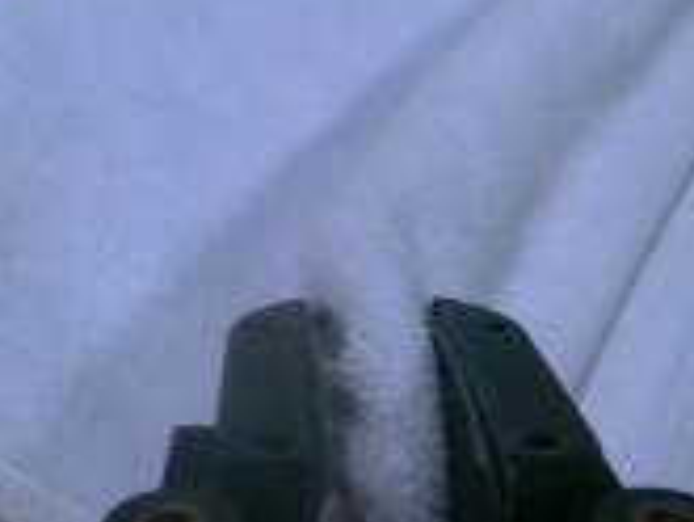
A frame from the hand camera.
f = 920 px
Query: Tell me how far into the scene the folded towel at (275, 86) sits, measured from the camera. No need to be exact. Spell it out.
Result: twenty-one centimetres
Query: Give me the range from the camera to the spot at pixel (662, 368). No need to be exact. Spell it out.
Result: nineteen centimetres
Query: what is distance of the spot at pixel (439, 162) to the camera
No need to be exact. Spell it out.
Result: sixteen centimetres
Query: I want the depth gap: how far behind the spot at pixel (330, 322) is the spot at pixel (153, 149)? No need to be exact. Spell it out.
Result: seven centimetres
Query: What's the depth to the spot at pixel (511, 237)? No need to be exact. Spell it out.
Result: seventeen centimetres
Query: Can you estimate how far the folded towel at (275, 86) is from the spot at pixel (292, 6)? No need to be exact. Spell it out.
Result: three centimetres
